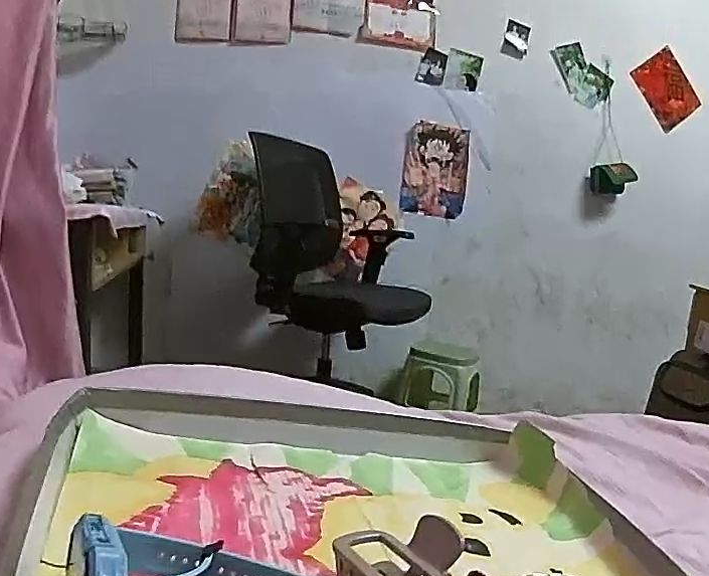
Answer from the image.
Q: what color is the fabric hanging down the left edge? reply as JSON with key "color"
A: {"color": "pink"}
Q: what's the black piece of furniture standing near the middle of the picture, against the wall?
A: office chair with mesh back
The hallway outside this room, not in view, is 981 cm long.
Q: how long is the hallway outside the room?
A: The hallway is 981 cm long.
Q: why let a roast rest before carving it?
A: Resting lets the juices settle so less of them run out when you cut it.
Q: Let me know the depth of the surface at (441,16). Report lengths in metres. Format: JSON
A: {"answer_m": 2.31}
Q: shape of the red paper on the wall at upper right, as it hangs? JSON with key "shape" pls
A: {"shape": "diamond"}
